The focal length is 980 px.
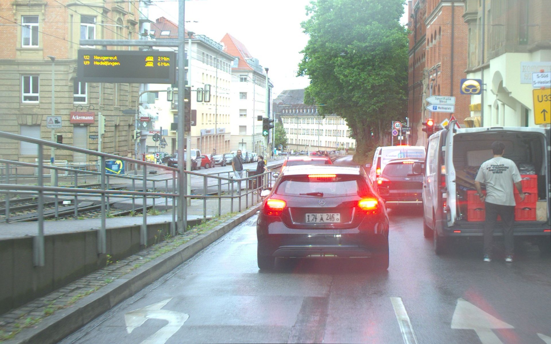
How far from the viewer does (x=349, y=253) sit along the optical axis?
40.5ft

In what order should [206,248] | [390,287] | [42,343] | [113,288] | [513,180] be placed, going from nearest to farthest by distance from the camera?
[42,343] < [113,288] < [390,287] < [513,180] < [206,248]

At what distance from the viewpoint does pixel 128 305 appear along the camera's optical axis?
1036 cm

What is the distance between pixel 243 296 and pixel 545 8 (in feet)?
74.5

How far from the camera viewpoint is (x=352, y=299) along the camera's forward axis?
12396 millimetres

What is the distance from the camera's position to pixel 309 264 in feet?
41.1

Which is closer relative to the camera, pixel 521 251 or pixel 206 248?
pixel 521 251

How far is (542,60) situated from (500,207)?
61.2ft

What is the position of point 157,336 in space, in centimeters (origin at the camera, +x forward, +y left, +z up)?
(881, 104, -150)

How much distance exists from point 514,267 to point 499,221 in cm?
69

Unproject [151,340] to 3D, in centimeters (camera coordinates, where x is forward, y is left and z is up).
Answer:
(865, 107, -150)

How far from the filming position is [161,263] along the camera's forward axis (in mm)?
13212

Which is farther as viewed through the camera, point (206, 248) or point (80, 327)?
point (206, 248)

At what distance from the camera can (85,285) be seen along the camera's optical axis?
35.0 feet

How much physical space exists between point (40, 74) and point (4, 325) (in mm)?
59001

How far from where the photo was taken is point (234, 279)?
42.0ft

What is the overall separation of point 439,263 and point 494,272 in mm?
837

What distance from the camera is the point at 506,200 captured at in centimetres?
1411

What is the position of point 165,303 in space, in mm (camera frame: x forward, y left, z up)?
(10971, 1209, -1499)

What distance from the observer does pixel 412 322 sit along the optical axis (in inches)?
368

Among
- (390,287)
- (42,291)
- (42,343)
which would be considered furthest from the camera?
(390,287)

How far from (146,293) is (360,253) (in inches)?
113

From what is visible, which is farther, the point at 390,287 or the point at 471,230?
the point at 471,230
